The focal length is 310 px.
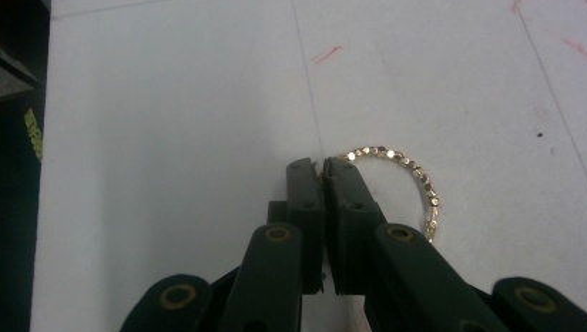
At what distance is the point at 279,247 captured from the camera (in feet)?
0.216

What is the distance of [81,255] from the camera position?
0.109 meters

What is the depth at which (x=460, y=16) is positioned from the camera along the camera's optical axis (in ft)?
0.422

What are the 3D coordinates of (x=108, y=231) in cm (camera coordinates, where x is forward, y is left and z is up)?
(11.1, 6.7, -2.4)

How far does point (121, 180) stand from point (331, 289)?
86 mm

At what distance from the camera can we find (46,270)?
10.8 centimetres

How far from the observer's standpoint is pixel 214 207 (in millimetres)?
112

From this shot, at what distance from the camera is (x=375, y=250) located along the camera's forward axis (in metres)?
0.069

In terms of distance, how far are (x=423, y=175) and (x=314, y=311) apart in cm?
6.1

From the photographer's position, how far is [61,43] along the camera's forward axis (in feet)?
0.432

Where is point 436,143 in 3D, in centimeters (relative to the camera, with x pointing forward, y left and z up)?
(11.5, -5.3, 0.8)

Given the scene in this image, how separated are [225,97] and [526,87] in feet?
0.384

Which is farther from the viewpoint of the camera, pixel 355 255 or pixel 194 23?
pixel 194 23

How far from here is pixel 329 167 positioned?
0.321 feet

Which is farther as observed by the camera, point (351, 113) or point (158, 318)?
point (351, 113)

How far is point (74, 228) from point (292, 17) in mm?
118

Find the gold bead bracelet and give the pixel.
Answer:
(409,180)
